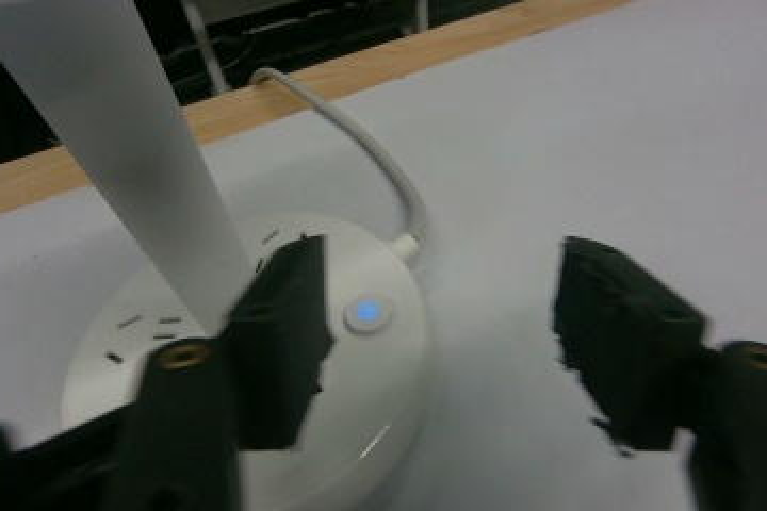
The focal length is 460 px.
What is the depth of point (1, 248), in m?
0.23
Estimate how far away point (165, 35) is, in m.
1.48
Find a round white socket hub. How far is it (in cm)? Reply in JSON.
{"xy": [365, 418], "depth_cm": 12.8}
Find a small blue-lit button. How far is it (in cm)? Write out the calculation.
Position in the image: (367, 311)
Edge pixels: (346, 314), (393, 314)
Size in pixels = 393 − 346 = 47 px
Physical size ≈ 1.5 cm
Distance from the camera = focal length × physical size ÷ size in pixels = 460 × 1.5 ÷ 47 = 14.7 cm
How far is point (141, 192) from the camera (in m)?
0.10
